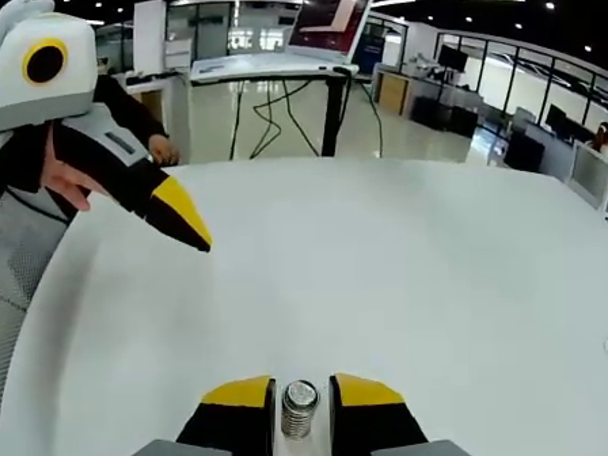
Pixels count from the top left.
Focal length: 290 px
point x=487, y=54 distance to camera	361.4 centimeters
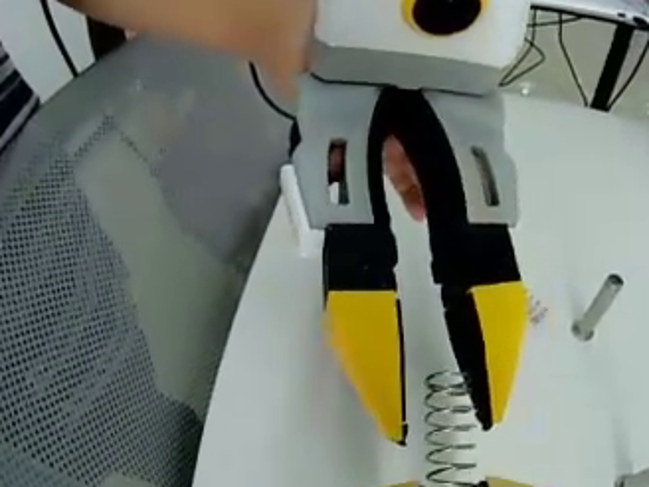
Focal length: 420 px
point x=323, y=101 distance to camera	14.9 centimeters
